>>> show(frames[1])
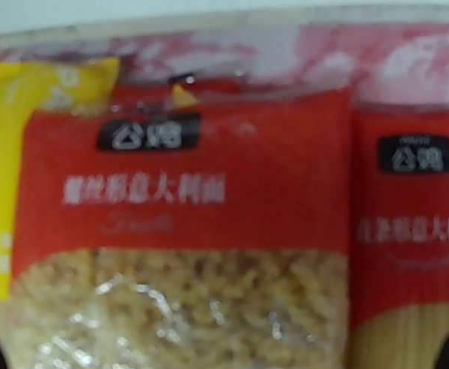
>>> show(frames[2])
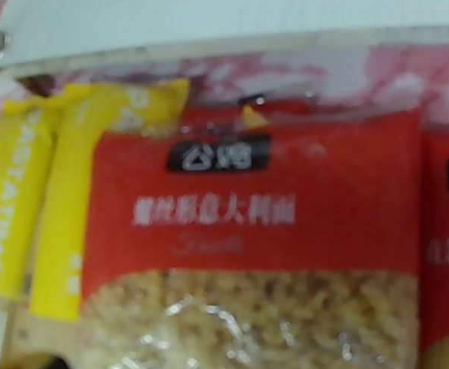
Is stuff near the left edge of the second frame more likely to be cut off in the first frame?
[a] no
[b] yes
[b]
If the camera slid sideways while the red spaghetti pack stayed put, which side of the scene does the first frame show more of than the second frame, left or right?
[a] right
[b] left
[a]
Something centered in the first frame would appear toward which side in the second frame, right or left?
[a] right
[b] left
[a]
